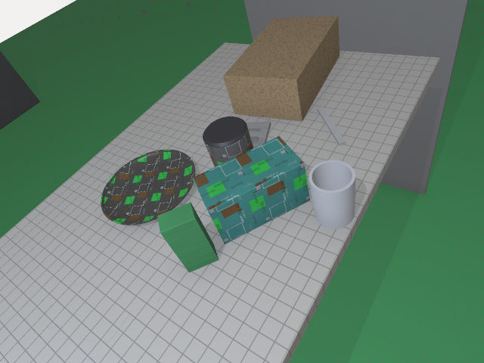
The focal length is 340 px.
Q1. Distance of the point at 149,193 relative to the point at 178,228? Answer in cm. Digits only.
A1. 22.8

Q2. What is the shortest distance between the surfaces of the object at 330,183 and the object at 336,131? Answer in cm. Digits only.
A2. 12.1

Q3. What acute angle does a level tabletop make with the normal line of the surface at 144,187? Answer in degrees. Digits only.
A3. 90

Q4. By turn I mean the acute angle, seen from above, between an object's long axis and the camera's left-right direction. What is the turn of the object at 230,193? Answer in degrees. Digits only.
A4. 24

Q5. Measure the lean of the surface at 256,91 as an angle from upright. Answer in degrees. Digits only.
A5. 0

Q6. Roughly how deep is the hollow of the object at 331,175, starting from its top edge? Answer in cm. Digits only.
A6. 7.7

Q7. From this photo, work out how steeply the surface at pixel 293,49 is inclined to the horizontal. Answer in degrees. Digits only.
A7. 0

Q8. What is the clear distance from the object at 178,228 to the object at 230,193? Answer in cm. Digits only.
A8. 1.5

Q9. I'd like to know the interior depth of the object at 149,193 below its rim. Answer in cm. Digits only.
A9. 1.2

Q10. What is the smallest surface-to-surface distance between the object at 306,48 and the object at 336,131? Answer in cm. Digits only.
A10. 1.7

